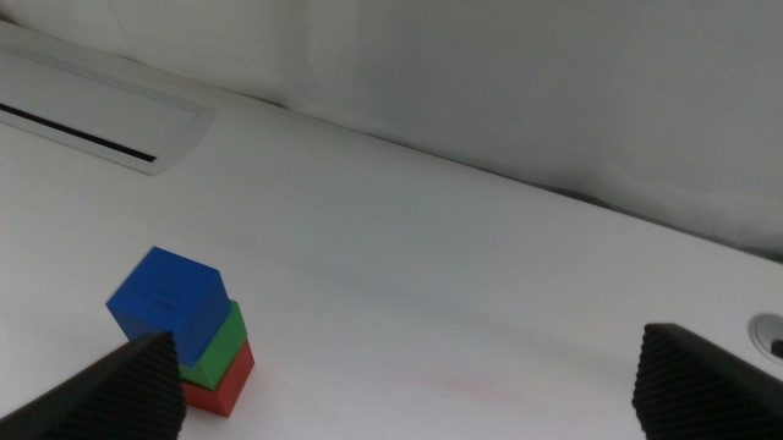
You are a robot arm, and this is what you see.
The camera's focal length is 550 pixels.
- Lining up with the green cube at x=204, y=373 — what's the left/right and up/down move for the gripper? Reply in plain English.
- 13.7 cm to the left and 16.3 cm down, roughly.
- Left/right offset of the blue cube at x=169, y=298 with respect to the end effector? Reply in plain English.
- Close to 14.4 cm to the left.
- what's the forward distance to the blue cube at x=169, y=298 from the fingertips along the tool axis
Reply in plain English.
- Around 20.1 cm forward.
